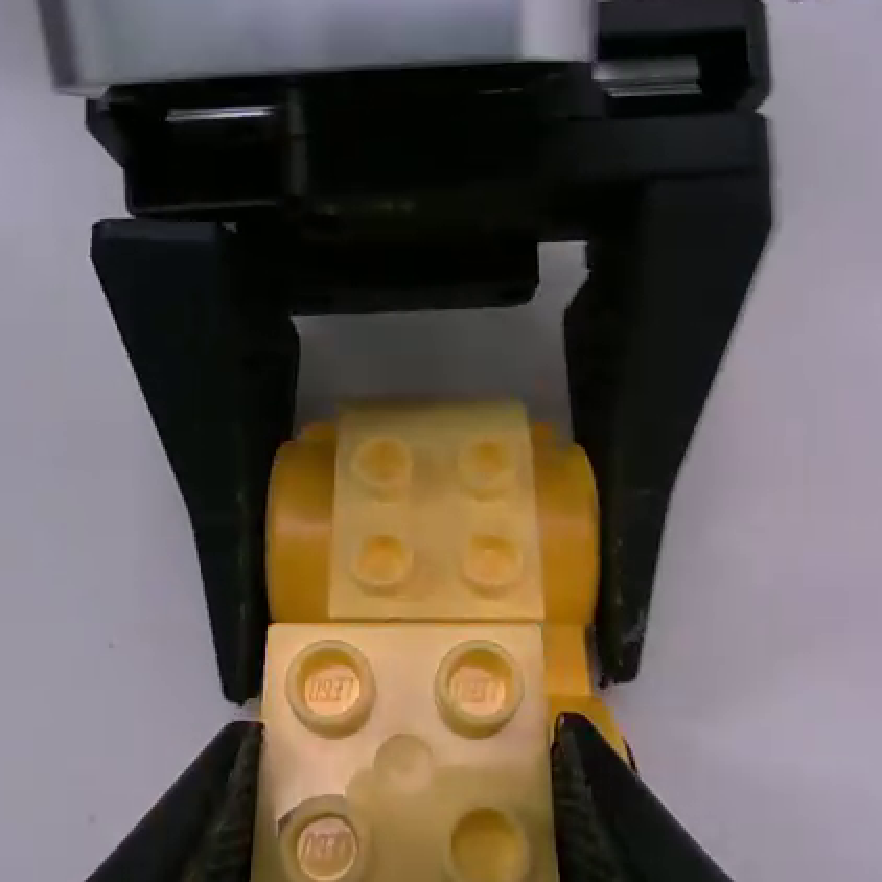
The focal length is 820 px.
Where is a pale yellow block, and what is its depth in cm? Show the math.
Position in the image: (404, 841)
Edge pixels: (260, 790), (550, 790)
Apparent size = 550 - 260 = 290 px
Actual size ~ 3.1 cm
Depth = focal length * actual size / apparent size = 820 * 3.1 / 290 = 8.8 cm
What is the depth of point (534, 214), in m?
0.126
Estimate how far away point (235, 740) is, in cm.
8.5
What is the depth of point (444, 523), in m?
0.114
